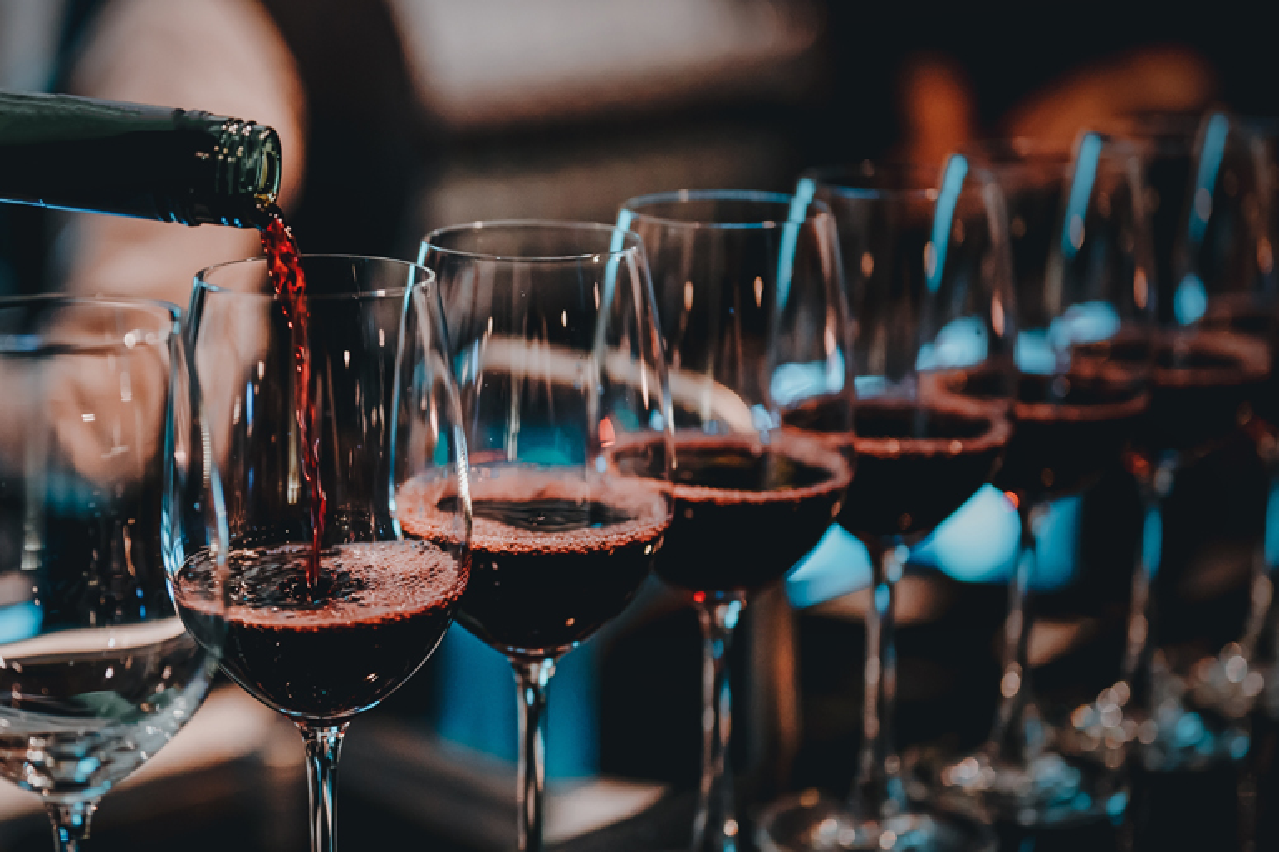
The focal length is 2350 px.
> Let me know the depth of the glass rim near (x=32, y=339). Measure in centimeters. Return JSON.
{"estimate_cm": 57.3}
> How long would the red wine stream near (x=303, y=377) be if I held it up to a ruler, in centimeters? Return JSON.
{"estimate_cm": 9.2}
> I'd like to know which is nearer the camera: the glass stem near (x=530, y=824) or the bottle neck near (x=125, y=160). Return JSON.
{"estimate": "bottle neck"}
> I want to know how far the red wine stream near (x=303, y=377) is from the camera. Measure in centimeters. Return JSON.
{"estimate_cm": 55.8}
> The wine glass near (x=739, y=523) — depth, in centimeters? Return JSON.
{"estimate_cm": 67.1}
